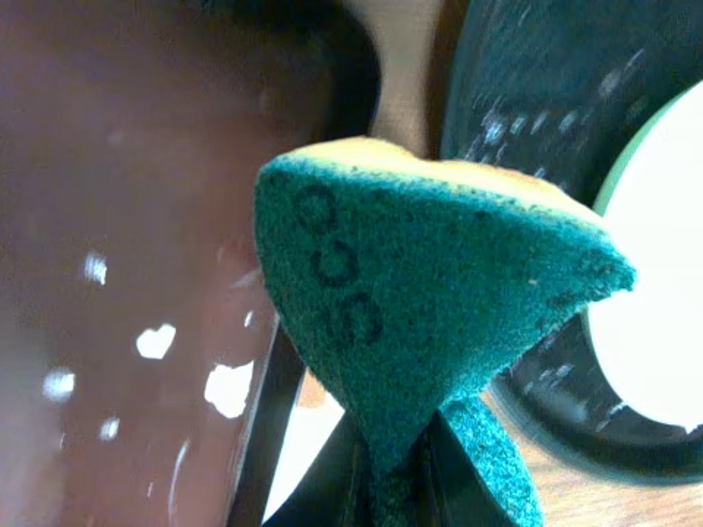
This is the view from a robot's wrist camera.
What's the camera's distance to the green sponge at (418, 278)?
Depth: 7 cm.
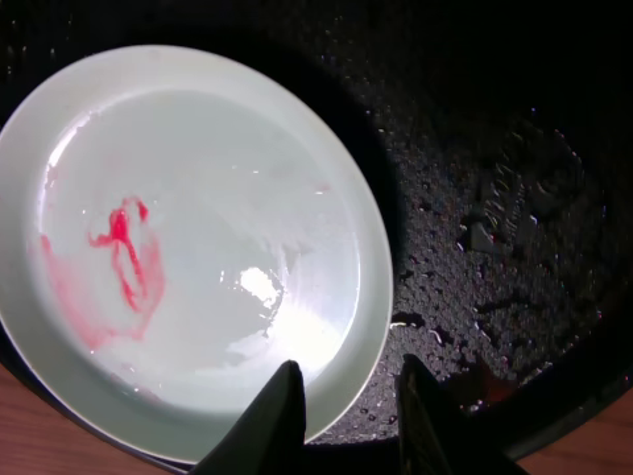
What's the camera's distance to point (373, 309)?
Depth: 18 cm.
